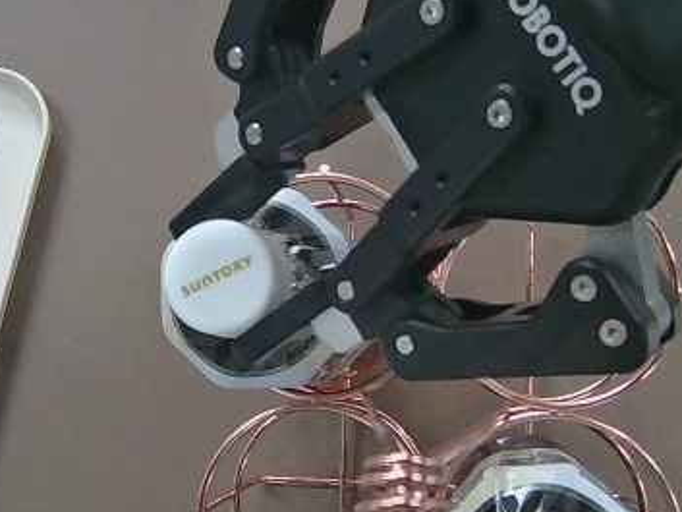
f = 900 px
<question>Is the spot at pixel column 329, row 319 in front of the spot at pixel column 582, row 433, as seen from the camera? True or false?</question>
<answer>true</answer>
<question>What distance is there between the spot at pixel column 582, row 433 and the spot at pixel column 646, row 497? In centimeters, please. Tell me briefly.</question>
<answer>Around 4.1 cm, point to point.</answer>
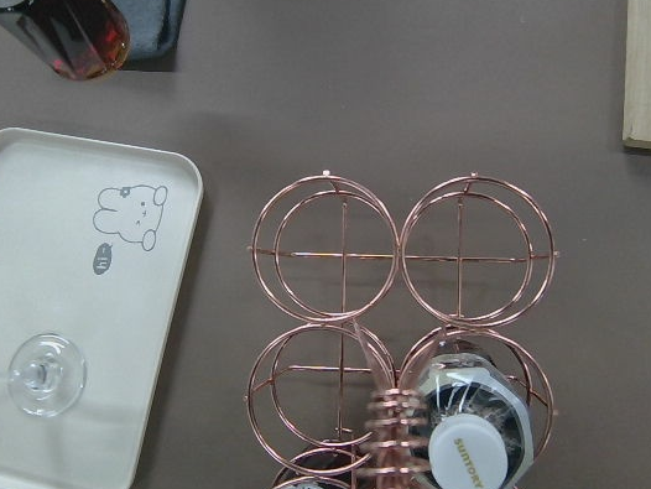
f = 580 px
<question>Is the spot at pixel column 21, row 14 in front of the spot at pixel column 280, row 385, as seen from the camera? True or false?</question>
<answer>true</answer>
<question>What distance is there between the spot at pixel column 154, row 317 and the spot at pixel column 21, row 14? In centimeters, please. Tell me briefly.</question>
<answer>Around 25.0 cm, point to point.</answer>
